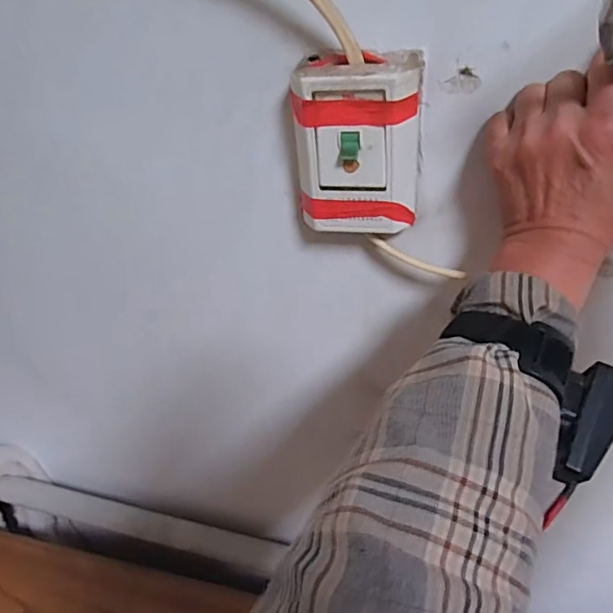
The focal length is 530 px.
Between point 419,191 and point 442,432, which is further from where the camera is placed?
point 419,191

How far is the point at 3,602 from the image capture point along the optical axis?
1.921ft

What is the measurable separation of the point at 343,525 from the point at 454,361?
10.4 centimetres

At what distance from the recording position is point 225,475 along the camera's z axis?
0.593m

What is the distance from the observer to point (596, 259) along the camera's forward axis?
0.326 m

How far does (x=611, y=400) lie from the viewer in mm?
304

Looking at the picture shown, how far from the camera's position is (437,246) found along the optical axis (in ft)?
1.373

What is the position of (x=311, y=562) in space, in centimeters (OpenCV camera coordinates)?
(0.2, 11.4, 23.6)

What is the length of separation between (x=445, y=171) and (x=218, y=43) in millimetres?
191

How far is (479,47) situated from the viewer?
13.67 inches

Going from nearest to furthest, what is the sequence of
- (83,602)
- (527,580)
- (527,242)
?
(527,580)
(527,242)
(83,602)

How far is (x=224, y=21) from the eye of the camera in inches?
14.88

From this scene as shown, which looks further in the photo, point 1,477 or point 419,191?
point 1,477

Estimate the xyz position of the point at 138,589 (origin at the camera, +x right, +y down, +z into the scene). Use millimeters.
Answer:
(-186, 312, 584)

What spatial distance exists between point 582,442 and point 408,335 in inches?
7.36

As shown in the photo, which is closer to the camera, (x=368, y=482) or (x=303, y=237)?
(x=368, y=482)

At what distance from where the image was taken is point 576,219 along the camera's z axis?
319 mm

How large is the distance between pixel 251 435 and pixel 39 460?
1.031ft

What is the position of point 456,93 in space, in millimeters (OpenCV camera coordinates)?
(103, -146, 363)

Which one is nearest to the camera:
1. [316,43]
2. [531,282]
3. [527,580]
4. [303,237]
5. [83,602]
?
[527,580]

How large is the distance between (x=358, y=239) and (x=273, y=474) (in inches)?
11.53

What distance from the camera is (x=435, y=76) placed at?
362 millimetres

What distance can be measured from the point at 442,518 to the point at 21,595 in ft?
1.870
